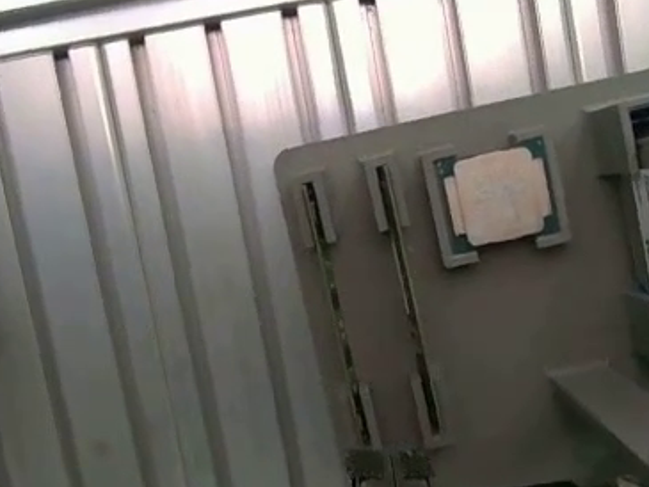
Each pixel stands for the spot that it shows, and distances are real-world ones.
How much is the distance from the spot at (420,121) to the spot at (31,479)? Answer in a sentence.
In the real scene, the spot at (420,121) and the spot at (31,479) are separated by 0.279 m, point to point.
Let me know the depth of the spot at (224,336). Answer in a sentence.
The estimated depth of the spot at (224,336) from the camera is 0.366 m.
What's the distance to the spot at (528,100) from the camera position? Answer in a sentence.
The depth at the spot at (528,100) is 0.345 m.
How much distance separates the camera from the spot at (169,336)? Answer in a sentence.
Looking through the camera, the spot at (169,336) is about 0.368 m away.
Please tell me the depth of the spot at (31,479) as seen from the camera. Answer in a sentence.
Along the camera's viewing axis, the spot at (31,479) is 0.376 m out.
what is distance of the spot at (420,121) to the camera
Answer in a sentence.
The camera is separated from the spot at (420,121) by 0.348 m.
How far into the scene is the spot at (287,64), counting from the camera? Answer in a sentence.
The camera's distance to the spot at (287,64) comes out to 0.356 m.
